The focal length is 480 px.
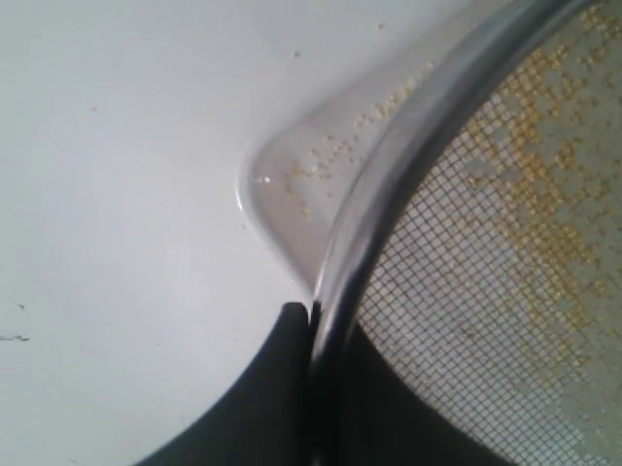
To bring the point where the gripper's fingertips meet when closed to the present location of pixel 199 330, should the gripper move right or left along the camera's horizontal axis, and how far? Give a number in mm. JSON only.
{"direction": "left", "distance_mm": 51}

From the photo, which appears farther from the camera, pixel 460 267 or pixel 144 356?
pixel 144 356

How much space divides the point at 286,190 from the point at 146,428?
13.0 centimetres

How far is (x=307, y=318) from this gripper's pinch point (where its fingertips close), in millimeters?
17

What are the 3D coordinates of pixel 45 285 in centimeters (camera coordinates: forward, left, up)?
(20.9, 11.4, -3.2)

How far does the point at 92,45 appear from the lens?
189 millimetres

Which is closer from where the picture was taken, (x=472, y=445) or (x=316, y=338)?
(x=472, y=445)

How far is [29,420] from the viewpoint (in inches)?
8.74

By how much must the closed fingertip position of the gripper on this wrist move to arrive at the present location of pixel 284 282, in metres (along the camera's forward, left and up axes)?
(0.094, 0.013, 0.000)

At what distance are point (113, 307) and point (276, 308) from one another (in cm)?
7.2

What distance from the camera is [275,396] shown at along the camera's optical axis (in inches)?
3.02

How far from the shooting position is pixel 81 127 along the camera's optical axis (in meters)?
0.196

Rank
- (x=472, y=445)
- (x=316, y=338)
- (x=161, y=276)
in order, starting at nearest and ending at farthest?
(x=472, y=445), (x=316, y=338), (x=161, y=276)

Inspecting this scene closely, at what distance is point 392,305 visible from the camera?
0.633 feet

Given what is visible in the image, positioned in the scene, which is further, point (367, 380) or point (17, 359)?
point (17, 359)

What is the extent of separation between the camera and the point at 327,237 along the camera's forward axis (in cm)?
21.1

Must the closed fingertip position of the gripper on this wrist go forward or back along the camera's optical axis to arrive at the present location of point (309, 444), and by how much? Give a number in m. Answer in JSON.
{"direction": "back", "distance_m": 0.031}

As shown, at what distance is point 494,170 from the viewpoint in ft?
0.608

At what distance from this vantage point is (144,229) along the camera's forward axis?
0.206m

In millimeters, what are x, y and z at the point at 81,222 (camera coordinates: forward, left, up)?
(204, 97, -5)

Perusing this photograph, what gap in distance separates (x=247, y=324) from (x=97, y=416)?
0.270ft

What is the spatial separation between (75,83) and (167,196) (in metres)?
0.057

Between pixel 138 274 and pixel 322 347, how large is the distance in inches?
5.58

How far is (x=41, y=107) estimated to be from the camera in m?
0.193

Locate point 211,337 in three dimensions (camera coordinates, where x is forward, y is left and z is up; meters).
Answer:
(0.218, 0.044, -0.057)

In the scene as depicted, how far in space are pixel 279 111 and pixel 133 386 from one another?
5.57 inches

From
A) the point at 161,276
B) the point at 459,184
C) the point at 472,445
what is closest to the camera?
the point at 472,445
